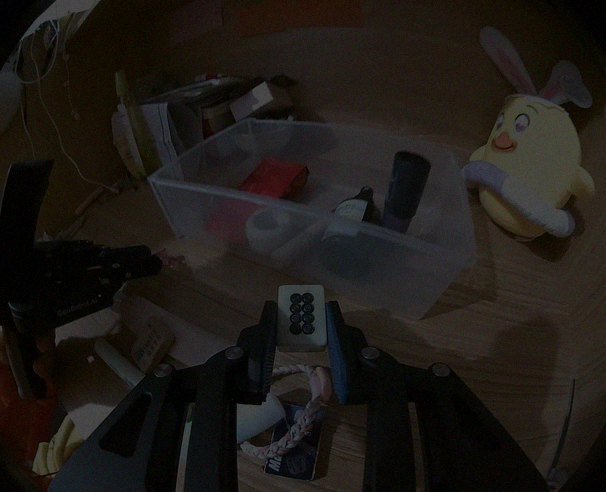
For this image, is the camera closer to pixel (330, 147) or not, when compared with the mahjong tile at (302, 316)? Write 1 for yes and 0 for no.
0
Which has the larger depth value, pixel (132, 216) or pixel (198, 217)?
pixel (132, 216)
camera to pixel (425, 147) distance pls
19.9 cm
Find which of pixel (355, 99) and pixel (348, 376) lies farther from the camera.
pixel (355, 99)
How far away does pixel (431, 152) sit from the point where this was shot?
19.8 cm
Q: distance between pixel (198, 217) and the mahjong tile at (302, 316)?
13.5 cm
